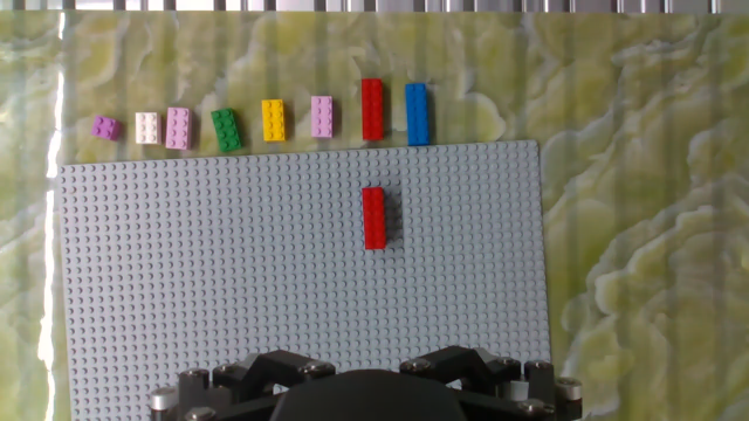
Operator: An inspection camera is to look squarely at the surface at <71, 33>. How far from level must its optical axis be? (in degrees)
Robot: 90
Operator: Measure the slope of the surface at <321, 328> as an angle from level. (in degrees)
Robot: 3
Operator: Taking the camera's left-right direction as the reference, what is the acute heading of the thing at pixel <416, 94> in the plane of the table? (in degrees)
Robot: 87
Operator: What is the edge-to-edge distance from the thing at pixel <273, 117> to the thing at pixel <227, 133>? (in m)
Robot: 0.02
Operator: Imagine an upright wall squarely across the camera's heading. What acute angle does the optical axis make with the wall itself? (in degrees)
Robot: 1
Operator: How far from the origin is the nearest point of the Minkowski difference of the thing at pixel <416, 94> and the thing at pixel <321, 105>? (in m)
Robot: 0.06
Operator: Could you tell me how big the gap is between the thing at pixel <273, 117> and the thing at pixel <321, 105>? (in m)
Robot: 0.02
